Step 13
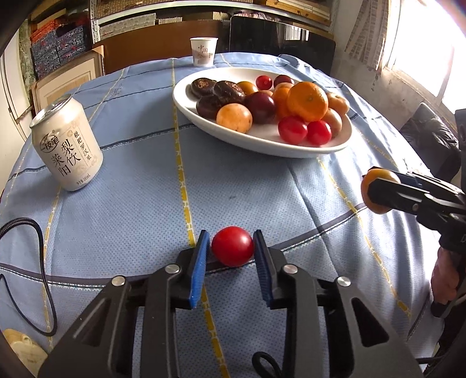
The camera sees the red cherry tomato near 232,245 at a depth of 105 mm.
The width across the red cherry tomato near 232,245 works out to 26 mm.
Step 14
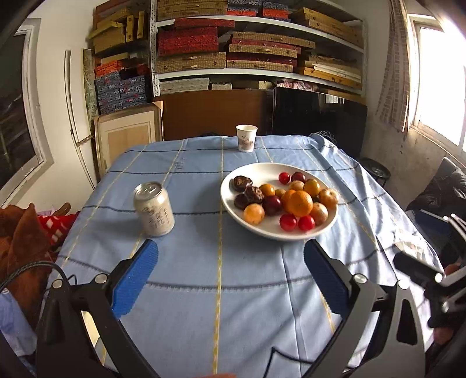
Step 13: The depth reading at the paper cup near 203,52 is 349 mm.
